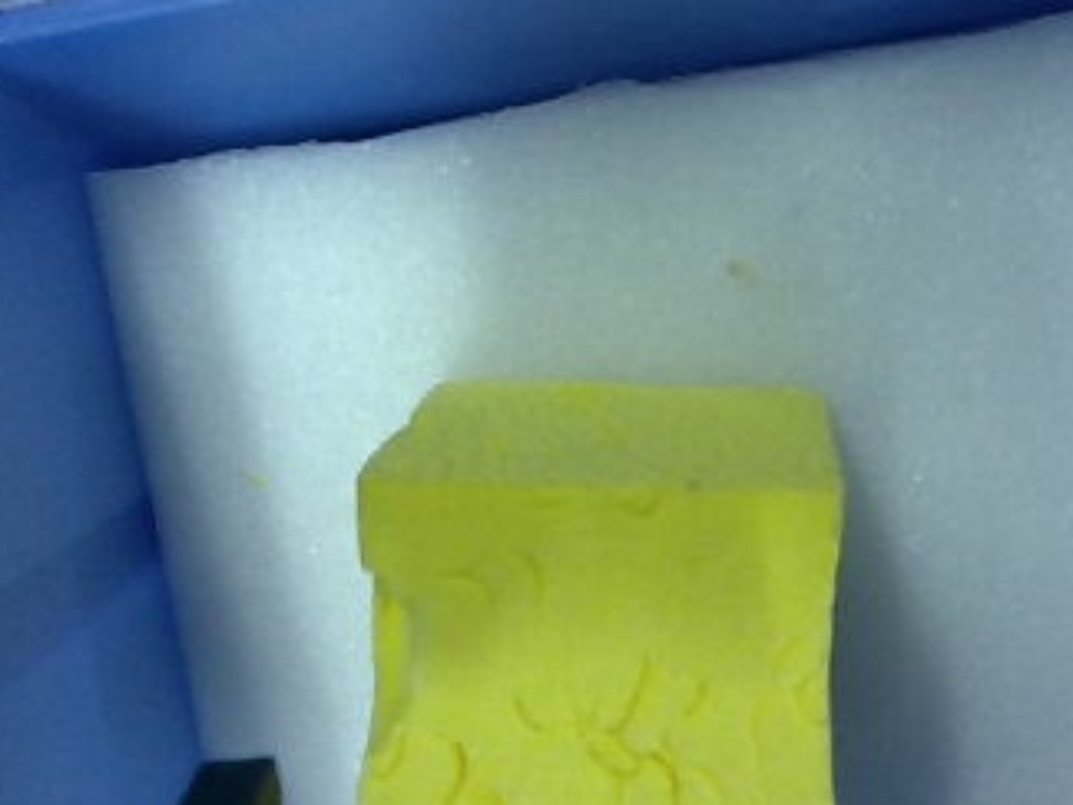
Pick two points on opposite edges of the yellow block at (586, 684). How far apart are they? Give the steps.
True size ≈ 5.7 cm
Opposite edges: (379, 681), (826, 688)
Size in pixels = √((826 − 379)² + (688 − 681)²) = 447 px
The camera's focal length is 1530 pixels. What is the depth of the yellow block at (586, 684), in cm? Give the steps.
Distance from the camera = focal length × true size ÷ size in pixels = 1530 × 5.7 ÷ 447 = 19.5 cm
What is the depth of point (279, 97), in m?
0.227
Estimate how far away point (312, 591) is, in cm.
24.0
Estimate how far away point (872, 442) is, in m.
0.231
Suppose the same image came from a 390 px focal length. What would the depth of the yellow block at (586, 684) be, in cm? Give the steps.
Distance from the camera = focal length × true size ÷ size in pixels = 390 × 5.7 ÷ 447 = 5.0 cm
